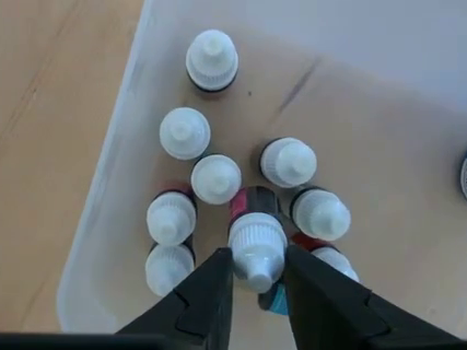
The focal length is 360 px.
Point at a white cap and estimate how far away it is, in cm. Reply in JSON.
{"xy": [216, 176], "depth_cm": 11.7}
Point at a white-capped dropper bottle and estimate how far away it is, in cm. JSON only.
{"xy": [319, 214], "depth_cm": 12.6}
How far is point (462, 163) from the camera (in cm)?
16.1
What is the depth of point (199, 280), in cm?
7.9
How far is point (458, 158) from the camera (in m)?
0.161
